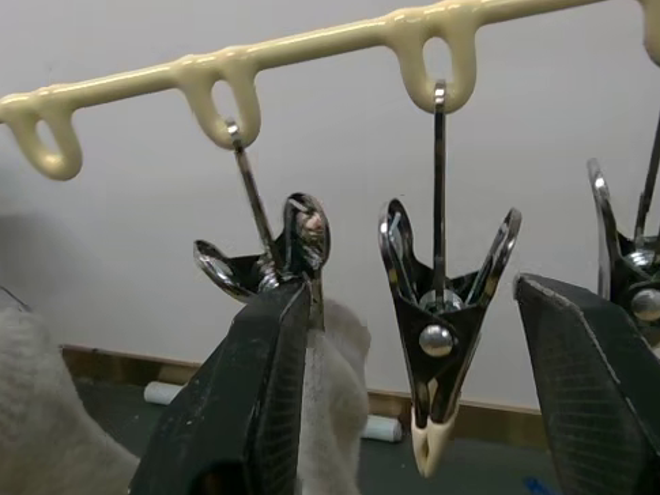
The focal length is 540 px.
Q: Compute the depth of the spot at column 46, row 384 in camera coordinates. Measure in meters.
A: roughly 0.156 meters
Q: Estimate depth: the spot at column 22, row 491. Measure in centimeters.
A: roughly 14.8 centimeters
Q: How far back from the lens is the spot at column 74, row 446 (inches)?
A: roughly 6.3 inches
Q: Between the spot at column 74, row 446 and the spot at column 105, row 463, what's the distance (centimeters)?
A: roughly 1.4 centimeters
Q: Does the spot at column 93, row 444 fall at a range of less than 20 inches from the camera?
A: yes
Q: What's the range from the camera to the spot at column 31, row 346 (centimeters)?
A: roughly 15.7 centimeters
